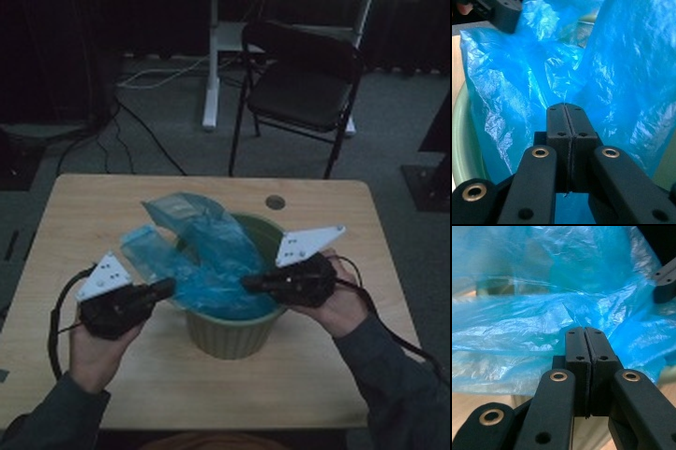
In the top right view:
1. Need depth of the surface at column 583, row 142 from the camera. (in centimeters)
7.8 centimetres
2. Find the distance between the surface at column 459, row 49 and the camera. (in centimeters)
44.9 centimetres
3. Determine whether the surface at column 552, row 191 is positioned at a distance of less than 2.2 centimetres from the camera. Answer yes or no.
No
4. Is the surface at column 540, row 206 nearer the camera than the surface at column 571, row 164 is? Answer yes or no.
Yes
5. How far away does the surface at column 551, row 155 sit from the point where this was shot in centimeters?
6.9 centimetres
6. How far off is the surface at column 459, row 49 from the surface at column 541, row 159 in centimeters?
47.7 centimetres
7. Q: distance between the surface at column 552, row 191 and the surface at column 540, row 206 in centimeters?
0.6 centimetres
